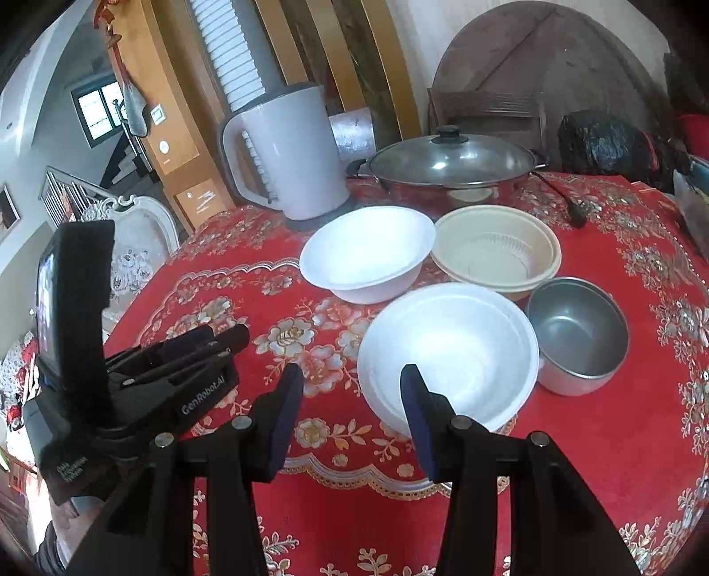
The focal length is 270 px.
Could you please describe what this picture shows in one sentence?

A black gripper reaches over a table with a red floral cloth, where several bowls, an electric kettle and a lidded pan are set out.

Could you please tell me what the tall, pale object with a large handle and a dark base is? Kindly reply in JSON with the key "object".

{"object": "electric kettle"}

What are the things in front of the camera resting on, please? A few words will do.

A red floral tablecloth

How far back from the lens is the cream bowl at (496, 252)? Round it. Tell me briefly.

Estimated at 30 centimeters.

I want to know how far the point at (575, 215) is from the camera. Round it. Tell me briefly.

Close to 28 centimeters.

